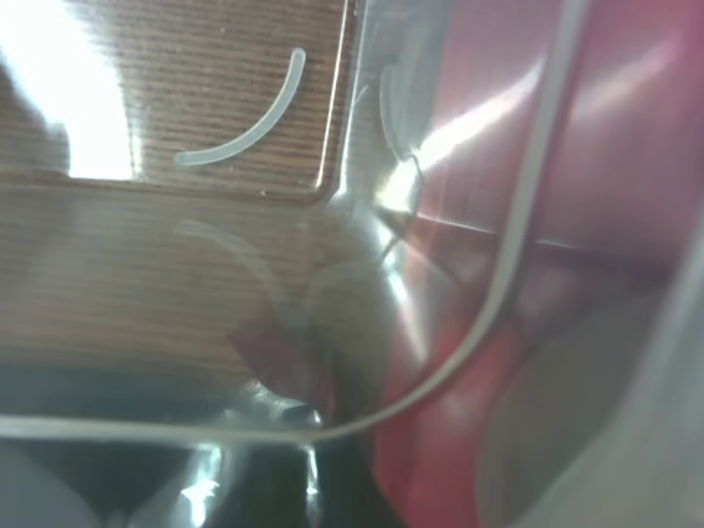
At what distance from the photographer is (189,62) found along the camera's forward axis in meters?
0.105

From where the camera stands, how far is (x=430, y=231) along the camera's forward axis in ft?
0.416

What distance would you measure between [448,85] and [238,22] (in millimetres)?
51

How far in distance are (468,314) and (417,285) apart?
0.055 ft

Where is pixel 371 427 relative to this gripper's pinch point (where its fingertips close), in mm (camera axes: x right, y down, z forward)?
(14, 12, 40)

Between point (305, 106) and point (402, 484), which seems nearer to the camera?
point (305, 106)

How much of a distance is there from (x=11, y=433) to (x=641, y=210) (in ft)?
0.603

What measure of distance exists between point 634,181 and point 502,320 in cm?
5.2

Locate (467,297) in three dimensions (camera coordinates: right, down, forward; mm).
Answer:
(31, 9, 132)

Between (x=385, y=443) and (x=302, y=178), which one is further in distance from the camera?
(x=385, y=443)

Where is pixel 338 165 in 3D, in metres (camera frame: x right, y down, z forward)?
(-0.004, -0.024, 0.116)

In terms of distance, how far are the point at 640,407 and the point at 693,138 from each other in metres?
0.077

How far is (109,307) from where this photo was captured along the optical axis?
0.388 ft

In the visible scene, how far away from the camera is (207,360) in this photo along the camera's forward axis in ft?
0.409

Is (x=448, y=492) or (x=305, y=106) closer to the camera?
(x=305, y=106)

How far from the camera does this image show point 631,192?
13.5 centimetres

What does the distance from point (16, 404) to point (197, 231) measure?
0.070 metres

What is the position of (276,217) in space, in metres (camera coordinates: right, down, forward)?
(-0.019, -0.011, 0.117)

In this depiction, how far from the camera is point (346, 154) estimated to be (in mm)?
115

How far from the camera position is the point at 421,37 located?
112 mm

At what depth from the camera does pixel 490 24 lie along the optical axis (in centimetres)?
11.5

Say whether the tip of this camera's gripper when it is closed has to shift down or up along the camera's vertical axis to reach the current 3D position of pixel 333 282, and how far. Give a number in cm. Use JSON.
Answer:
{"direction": "up", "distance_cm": 2.9}

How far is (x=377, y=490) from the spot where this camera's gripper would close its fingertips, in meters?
0.034

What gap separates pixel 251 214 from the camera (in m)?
0.116

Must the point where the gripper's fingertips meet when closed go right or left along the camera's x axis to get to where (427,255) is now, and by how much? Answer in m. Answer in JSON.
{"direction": "right", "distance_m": 0.028}
